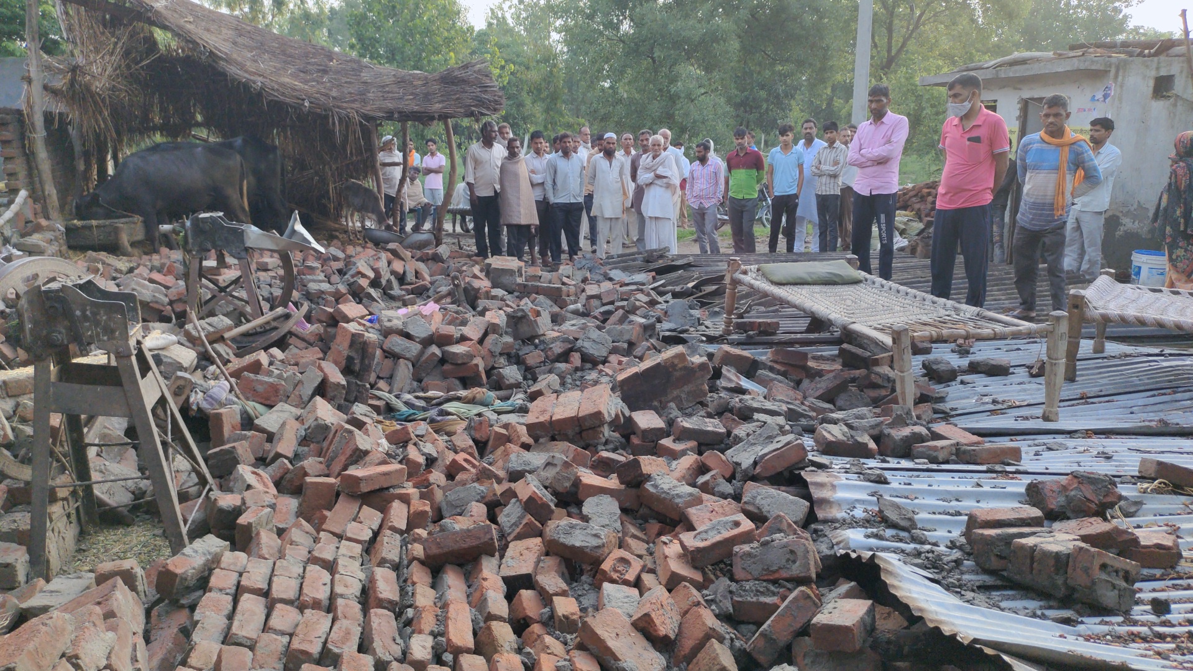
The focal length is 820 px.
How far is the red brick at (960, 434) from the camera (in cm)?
379.3
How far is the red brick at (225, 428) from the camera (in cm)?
423.0
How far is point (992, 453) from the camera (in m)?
3.508
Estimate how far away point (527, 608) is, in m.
2.820
